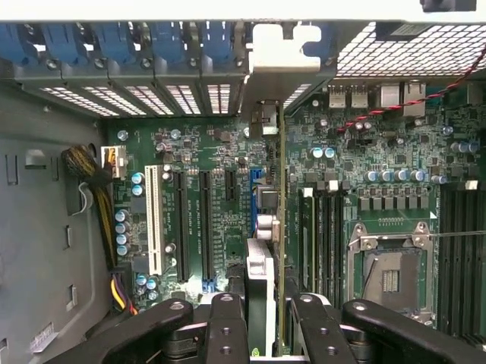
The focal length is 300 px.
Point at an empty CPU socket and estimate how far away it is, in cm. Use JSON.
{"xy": [391, 277], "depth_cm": 25.7}
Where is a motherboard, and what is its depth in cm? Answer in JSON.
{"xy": [190, 152], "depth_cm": 24.1}
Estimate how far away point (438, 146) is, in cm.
25.3
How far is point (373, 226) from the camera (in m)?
0.253
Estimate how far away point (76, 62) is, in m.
0.126
